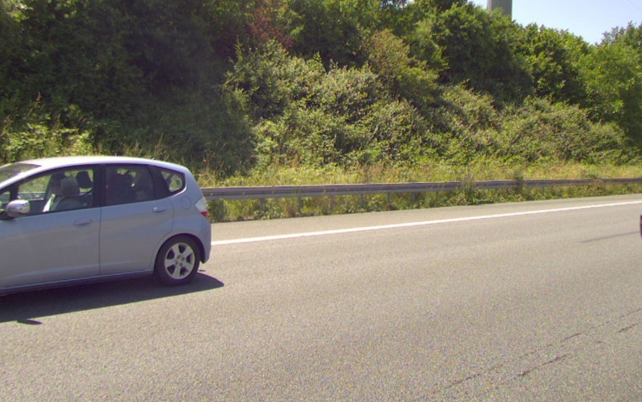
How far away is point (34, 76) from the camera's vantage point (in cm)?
1733

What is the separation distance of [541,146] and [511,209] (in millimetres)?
17888

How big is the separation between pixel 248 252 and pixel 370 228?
4401 millimetres

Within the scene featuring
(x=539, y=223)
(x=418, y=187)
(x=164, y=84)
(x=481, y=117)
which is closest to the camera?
(x=539, y=223)

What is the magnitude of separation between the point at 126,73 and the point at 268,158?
209 inches

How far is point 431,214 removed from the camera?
1697 cm

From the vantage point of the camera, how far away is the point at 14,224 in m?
5.79

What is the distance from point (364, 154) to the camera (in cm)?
2305

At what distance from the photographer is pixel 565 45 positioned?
4694 centimetres

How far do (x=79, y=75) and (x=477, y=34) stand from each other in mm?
28677

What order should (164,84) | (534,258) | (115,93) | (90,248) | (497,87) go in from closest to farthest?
(90,248) < (534,258) < (115,93) < (164,84) < (497,87)

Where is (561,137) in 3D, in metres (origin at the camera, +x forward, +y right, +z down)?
(37.95, 14.51, -3.73)

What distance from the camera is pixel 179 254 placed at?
714 centimetres

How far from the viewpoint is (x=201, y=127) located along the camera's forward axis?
21.1 m

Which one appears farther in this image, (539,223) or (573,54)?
(573,54)

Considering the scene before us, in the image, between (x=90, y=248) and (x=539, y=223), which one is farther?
(x=539, y=223)

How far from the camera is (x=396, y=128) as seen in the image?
83.5 feet

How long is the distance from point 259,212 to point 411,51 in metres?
21.2

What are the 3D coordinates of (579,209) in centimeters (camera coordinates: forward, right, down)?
(1969, 799, 23)

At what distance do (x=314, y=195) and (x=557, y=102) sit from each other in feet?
106

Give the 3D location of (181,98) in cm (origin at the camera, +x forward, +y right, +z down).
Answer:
(2198, -518, -363)

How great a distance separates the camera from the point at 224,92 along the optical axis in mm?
23727

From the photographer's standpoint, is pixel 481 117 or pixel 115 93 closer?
pixel 115 93
